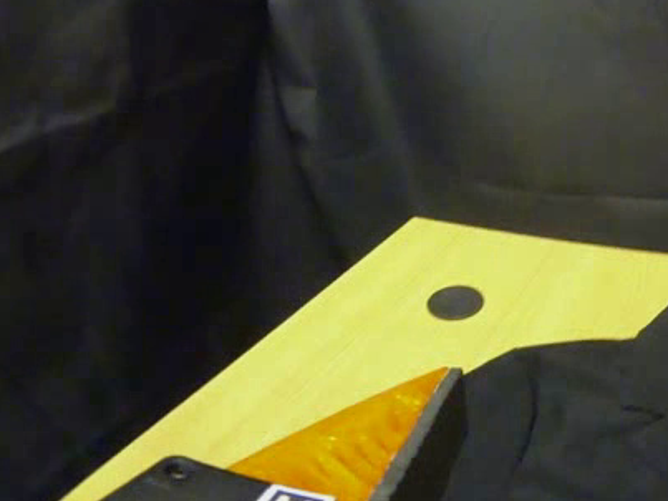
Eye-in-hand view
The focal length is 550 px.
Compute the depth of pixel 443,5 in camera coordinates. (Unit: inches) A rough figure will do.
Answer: ~26in
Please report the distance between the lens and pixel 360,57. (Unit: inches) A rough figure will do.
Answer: ~31in
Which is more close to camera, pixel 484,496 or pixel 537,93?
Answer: Pixel 484,496
